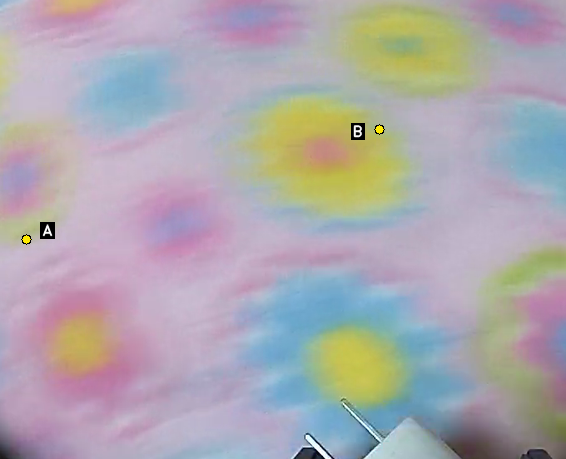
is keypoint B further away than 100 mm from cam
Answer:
Yes
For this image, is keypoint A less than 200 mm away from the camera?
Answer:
No
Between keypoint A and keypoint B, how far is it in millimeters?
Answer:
149 mm
